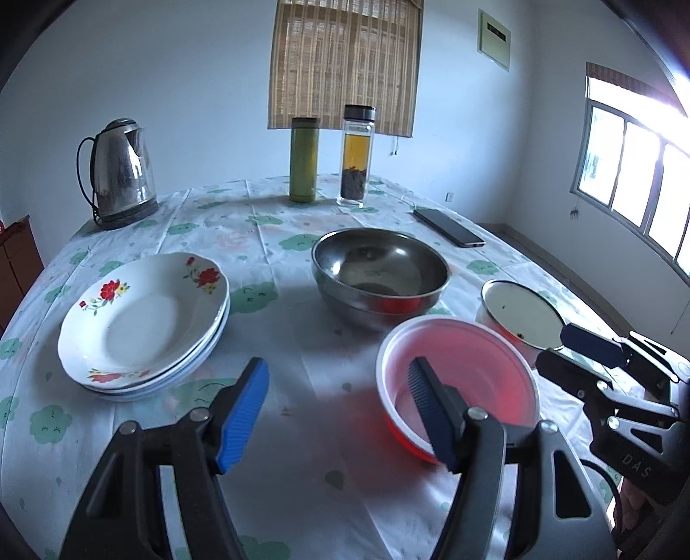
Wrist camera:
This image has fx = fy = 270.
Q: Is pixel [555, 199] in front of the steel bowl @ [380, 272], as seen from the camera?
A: nope
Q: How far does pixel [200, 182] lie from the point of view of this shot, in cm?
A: 151.0 centimeters
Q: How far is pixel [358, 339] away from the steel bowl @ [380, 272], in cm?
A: 7.7 centimeters
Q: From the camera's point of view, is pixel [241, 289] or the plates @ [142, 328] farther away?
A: pixel [241, 289]
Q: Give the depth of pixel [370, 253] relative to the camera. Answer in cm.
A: 27.6 centimeters
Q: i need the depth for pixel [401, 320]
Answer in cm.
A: 21.1 centimeters
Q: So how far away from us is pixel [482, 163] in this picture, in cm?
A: 225.1 centimeters
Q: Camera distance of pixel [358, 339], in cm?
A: 23.2 centimeters
